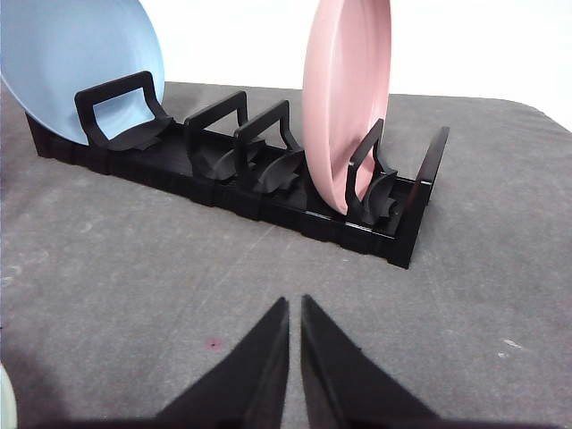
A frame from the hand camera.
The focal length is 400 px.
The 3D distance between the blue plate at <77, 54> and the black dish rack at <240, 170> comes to twenty-three centimetres.
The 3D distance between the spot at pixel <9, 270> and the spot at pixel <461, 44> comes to sixty-seven centimetres.
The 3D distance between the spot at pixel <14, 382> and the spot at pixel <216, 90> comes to fifty-three centimetres.
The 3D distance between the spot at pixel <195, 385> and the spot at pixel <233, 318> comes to twenty centimetres.
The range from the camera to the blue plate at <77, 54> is forty-three centimetres.
